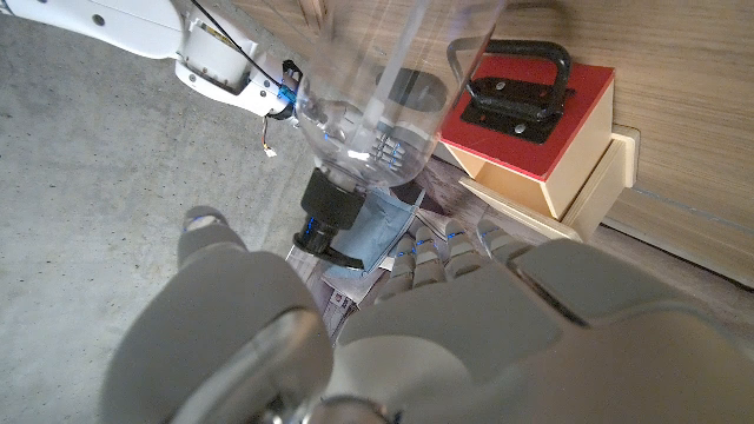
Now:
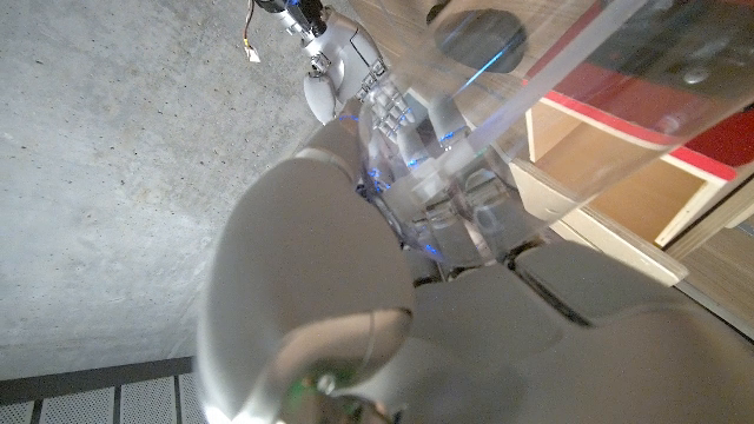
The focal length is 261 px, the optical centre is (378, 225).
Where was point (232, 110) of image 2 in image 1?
[221, 175]
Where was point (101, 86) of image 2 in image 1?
[107, 190]
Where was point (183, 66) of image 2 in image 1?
[173, 152]
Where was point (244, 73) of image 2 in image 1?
[225, 142]
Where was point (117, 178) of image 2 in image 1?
[131, 264]
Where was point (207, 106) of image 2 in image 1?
[199, 179]
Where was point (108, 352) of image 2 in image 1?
out of view
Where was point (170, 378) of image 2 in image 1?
out of view
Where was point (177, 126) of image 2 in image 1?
[176, 203]
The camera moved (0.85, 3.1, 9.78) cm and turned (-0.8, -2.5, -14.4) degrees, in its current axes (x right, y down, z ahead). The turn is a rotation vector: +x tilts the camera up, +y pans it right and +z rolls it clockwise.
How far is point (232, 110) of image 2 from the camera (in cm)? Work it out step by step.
Same point in image 1: (221, 175)
Lens distortion: small, but non-square pixels can throw off triangulation
Depth by eye ≈ 73.8 cm
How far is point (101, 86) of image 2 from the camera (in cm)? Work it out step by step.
Same point in image 1: (107, 190)
Lens distortion: small, but non-square pixels can throw off triangulation
Depth by eye ≈ 57.7 cm
